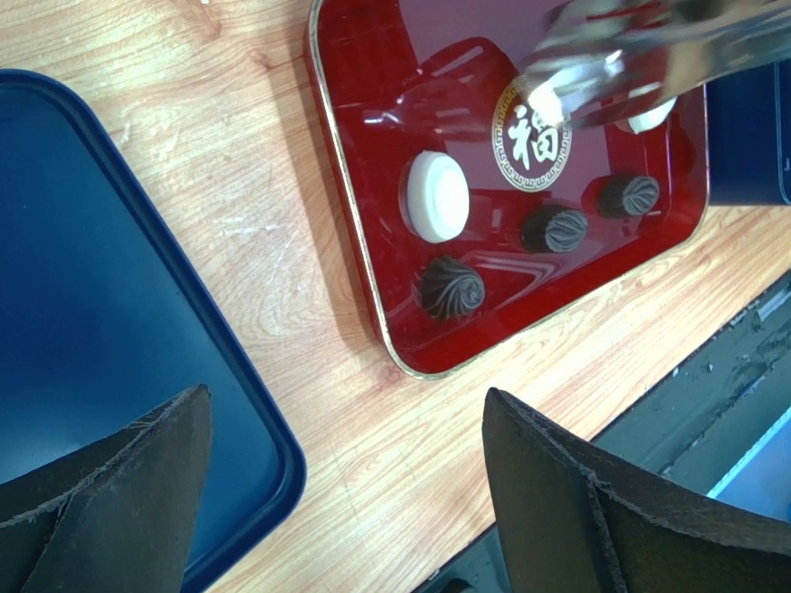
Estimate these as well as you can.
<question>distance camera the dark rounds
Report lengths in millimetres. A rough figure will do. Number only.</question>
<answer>261</answer>
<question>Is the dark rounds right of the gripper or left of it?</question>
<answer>right</answer>
